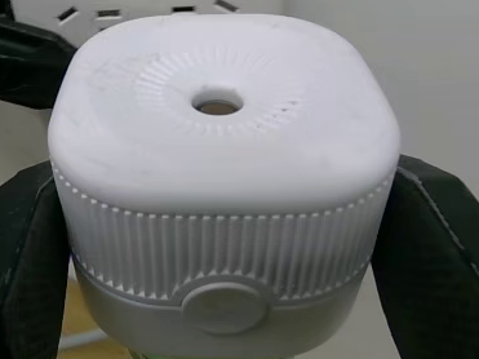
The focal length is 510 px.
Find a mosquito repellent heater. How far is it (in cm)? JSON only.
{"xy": [216, 140], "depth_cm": 7.6}
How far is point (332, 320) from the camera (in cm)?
8.6
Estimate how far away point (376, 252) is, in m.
0.090
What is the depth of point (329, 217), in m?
0.071
